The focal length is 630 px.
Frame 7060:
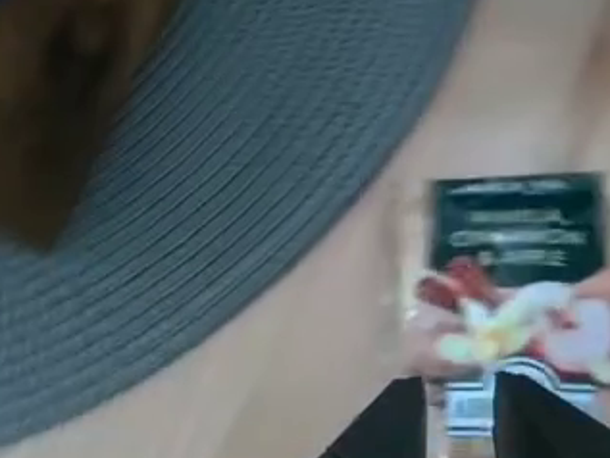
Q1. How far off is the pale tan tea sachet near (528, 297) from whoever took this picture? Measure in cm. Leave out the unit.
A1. 14.4

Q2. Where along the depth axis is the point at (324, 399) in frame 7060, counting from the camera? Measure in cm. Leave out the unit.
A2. 14.9

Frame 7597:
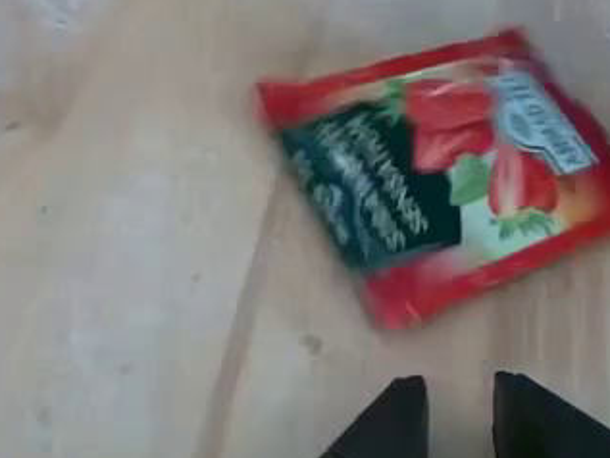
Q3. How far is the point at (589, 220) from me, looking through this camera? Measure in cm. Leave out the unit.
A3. 12.2

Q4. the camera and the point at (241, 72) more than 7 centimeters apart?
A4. Yep

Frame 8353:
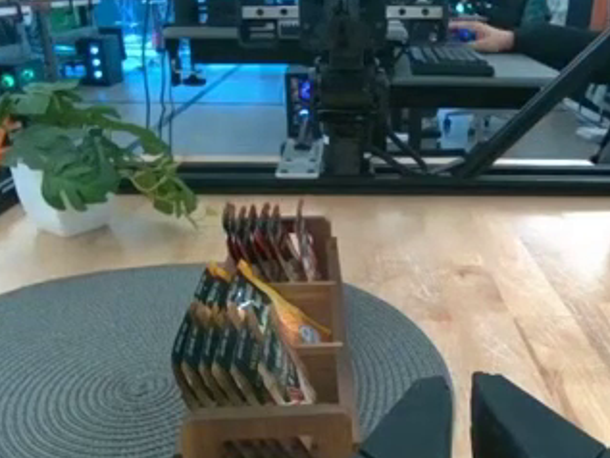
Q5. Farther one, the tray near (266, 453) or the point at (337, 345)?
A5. point at (337, 345)

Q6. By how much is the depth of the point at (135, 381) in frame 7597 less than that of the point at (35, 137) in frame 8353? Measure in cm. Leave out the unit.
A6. 45.8

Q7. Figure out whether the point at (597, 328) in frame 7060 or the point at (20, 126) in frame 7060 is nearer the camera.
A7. point at (597, 328) in frame 7060

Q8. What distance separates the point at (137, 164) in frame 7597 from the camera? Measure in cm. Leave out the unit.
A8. 13.0

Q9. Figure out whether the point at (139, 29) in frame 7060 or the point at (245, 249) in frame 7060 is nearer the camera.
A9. point at (245, 249) in frame 7060

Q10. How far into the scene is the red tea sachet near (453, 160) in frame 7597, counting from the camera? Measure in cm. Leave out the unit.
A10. 12.8

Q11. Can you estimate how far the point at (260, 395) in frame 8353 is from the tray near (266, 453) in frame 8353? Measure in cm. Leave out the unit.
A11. 2.4

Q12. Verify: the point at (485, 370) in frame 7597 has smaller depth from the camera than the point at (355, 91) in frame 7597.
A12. Yep

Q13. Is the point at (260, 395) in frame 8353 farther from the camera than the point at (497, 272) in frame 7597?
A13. Yep

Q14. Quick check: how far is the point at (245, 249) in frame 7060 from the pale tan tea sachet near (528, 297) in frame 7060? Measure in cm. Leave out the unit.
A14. 7.5

